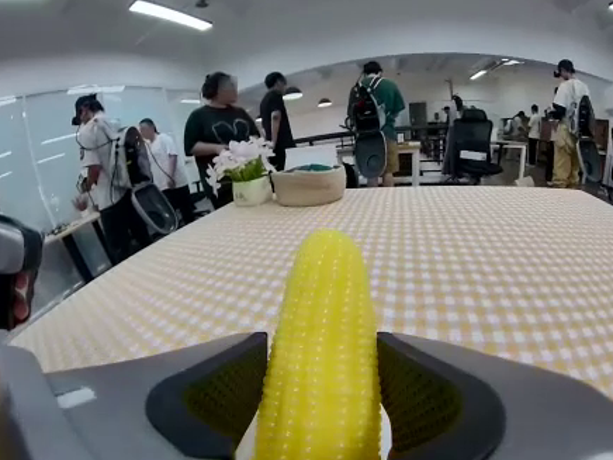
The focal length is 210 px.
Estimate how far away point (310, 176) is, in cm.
49.5
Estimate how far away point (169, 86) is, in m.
2.707
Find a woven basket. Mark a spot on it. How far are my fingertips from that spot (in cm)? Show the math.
Where the fingertips would meet: at (308, 326), depth: about 10.7 cm
Woven basket: at (298, 189), depth: about 51.7 cm
Forward = object depth - fingertip depth = 51.7 - 10.7 = 41.0 cm
Right of the fingertips: about -4.8 cm
Down from the fingertips: about -14.4 cm
Distance = sqrt(forward^2 + right^2 + down^2) = sqrt(41.0^2 + (-4.8)^2 + (-14.4)^2) = 43.7 cm
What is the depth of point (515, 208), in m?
0.365
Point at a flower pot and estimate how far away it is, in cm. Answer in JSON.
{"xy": [252, 193], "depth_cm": 60.2}
